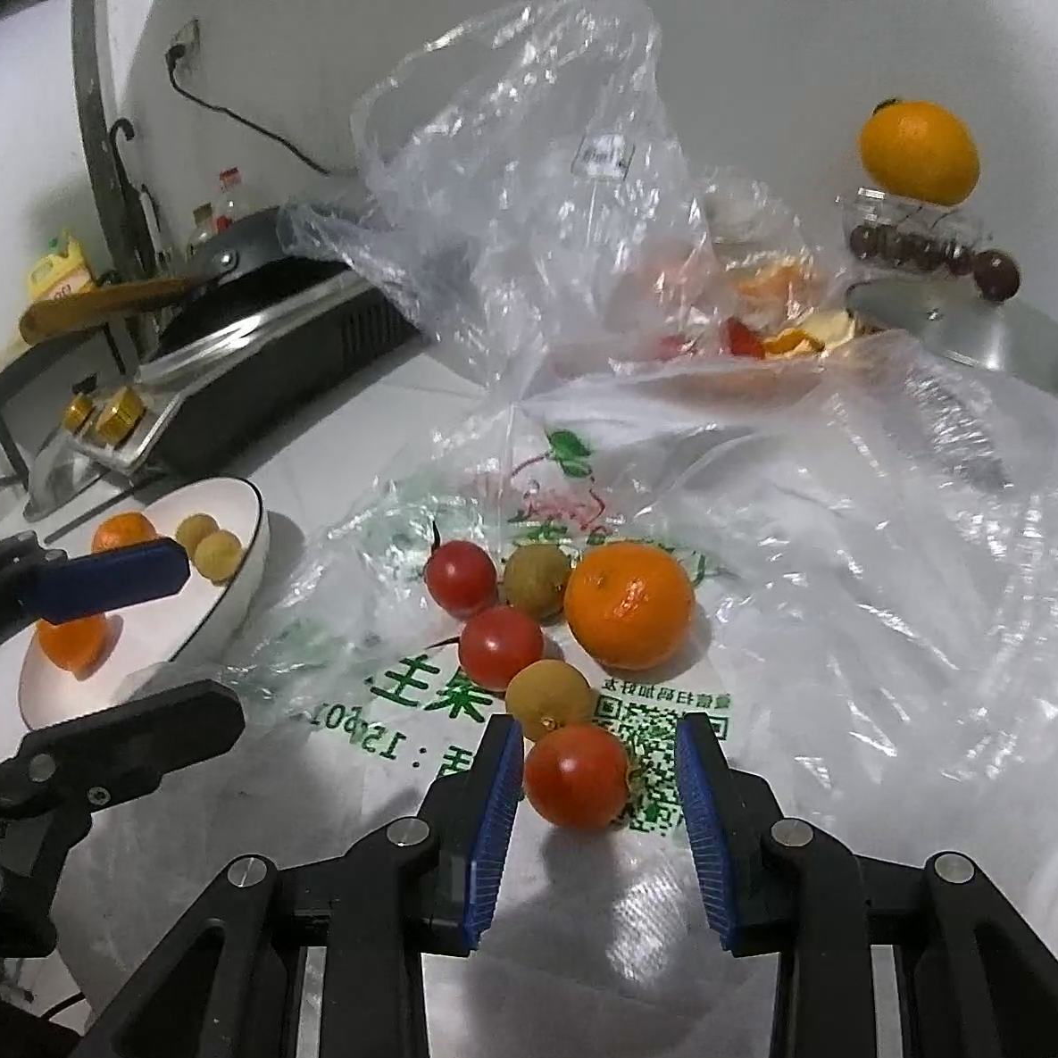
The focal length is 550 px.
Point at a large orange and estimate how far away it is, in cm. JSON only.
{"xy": [628, 594], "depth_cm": 15.9}
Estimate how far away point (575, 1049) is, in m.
0.097
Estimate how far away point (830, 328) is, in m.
0.324
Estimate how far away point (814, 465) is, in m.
0.153
